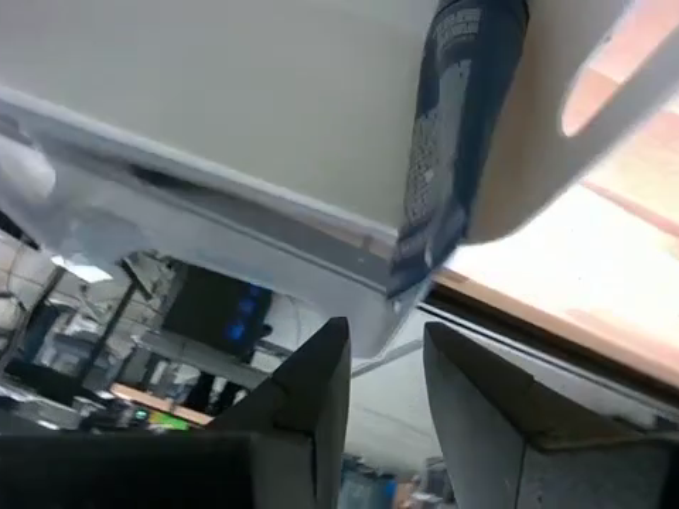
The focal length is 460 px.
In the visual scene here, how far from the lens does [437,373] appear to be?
0.091 meters

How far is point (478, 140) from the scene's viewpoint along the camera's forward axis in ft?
0.355

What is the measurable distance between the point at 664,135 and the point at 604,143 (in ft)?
0.423

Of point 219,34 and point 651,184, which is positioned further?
point 651,184

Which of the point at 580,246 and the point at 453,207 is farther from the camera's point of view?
the point at 580,246

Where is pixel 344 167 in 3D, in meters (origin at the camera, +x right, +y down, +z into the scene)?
(0.002, -0.026, 0.140)

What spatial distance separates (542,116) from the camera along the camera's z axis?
12.0 cm

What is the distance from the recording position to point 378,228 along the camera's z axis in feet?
0.441

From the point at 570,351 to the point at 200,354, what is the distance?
252.1 centimetres

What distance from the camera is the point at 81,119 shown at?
0.440ft

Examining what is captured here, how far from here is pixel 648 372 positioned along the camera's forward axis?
36.1cm

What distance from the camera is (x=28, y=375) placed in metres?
2.496

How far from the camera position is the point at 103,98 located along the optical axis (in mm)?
137

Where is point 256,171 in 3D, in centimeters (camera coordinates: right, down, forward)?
(-2.4, -2.4, 13.5)

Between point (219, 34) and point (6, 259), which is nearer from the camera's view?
point (219, 34)

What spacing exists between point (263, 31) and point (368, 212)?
0.074 metres

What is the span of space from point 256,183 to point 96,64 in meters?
0.063
